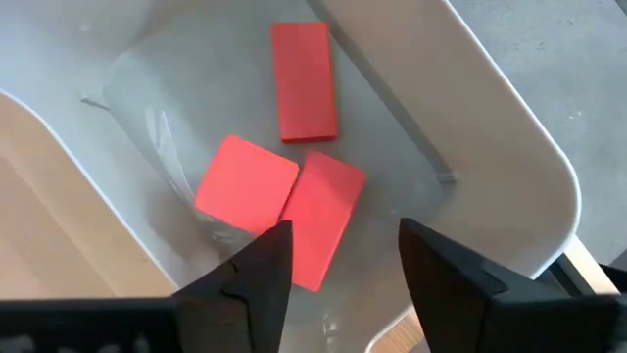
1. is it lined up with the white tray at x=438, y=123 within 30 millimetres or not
No
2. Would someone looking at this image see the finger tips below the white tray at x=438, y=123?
Yes
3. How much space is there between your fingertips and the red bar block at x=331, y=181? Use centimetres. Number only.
4.3
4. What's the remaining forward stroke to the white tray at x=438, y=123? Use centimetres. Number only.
5.9
